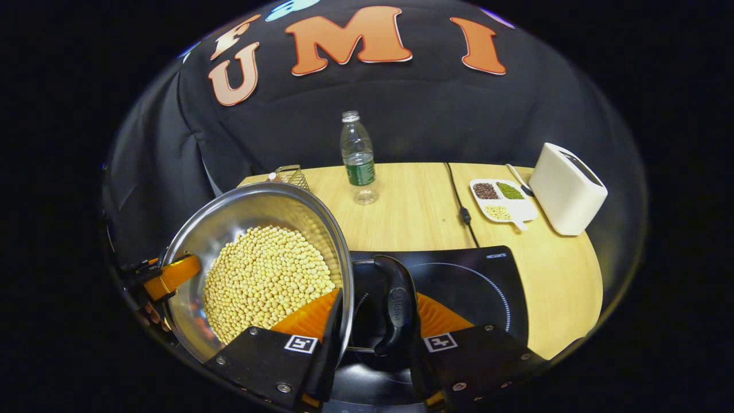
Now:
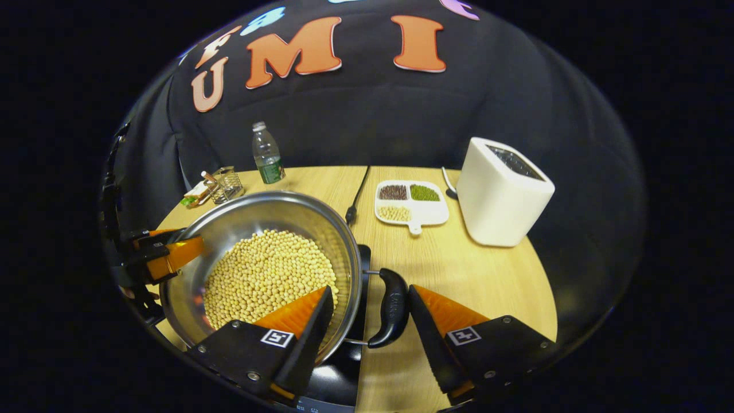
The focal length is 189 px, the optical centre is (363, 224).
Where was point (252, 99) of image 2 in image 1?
[299, 89]
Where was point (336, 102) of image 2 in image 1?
[405, 96]
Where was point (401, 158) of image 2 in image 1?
[468, 154]
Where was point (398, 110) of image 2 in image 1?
[466, 108]
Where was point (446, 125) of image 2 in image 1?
[507, 124]
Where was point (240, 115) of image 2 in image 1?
[283, 106]
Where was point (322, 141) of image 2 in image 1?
[389, 136]
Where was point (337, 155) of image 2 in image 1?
[405, 151]
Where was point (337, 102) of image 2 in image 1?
[406, 96]
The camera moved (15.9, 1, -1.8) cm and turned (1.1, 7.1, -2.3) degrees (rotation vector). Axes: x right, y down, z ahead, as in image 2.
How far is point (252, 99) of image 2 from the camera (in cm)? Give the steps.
Match in image 1: (299, 89)
Lens distortion: too large to triangulate
Depth by eye ≈ 42.2 cm
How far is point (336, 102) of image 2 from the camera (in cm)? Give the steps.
Match in image 1: (405, 96)
Lens distortion: too large to triangulate
Depth by eye ≈ 43.9 cm
